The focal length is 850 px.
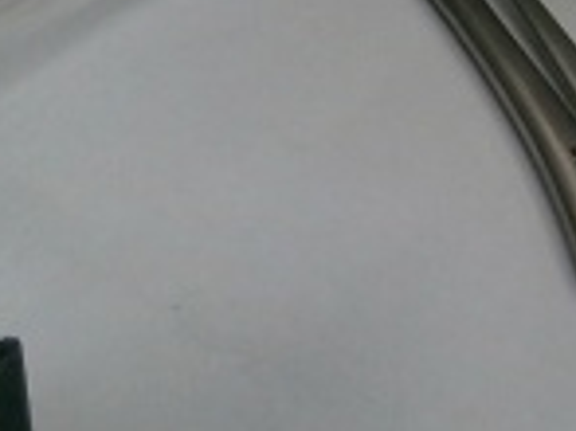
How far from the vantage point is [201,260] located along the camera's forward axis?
16.5 centimetres

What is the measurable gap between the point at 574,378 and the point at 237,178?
0.079 metres

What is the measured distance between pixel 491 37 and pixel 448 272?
77 millimetres

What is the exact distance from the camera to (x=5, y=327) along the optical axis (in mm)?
151

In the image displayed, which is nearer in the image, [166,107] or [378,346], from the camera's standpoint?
[378,346]

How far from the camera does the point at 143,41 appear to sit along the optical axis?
21.3 cm

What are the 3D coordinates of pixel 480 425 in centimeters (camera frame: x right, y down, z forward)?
(3.3, 3.6, 14.1)

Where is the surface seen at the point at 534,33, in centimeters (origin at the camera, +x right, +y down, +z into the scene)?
(6.4, -4.7, 22.1)

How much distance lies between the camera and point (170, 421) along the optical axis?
139 mm

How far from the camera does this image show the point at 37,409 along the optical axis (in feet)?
0.455

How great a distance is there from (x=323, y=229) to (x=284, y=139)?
28 millimetres

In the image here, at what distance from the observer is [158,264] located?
0.163m

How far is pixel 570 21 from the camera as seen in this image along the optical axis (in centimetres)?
23.6

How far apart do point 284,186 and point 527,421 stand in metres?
0.070

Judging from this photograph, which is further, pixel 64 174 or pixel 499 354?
pixel 64 174

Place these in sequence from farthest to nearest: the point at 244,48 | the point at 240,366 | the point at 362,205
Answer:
the point at 244,48 > the point at 362,205 > the point at 240,366

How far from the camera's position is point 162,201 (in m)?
0.175

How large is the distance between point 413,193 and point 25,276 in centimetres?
7.9

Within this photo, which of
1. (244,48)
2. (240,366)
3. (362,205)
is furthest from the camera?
(244,48)

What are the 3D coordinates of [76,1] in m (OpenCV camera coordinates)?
(-0.051, -0.052, 0.224)

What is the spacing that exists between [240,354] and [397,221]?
0.046 m

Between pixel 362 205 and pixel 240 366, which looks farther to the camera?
pixel 362 205

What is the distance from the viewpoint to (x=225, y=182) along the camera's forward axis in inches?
7.12
